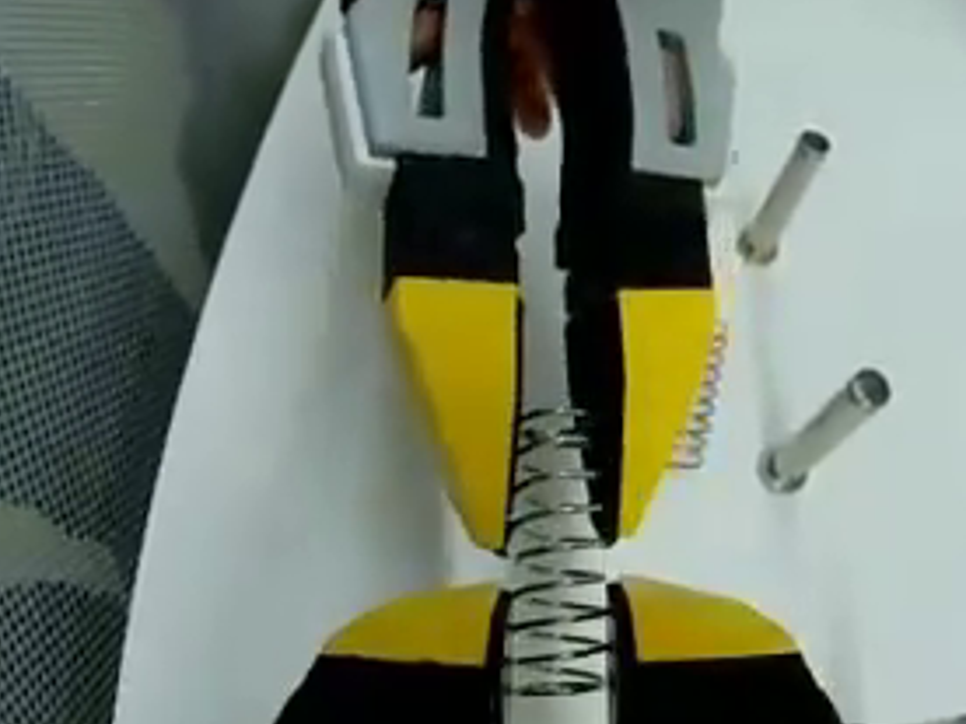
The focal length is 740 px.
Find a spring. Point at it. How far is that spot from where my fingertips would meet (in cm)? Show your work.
Where the fingertips would meet: pixel (554, 607), depth ≈ 12.5 cm
Spring: pixel (561, 617), depth ≈ 11.9 cm
Forward = object depth - fingertip depth = 11.9 - 12.5 = -0.6 cm
Right of the fingertips ≈ 0.1 cm
Down from the fingertips ≈ -0.1 cm
Straight-line distance = sqrt(forward^2 + right^2 + down^2) = sqrt((-0.6)^2 + 0.1^2 + (-0.1)^2) = 0.6 cm
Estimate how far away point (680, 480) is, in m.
0.214
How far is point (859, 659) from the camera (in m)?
0.183
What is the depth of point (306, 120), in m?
0.284
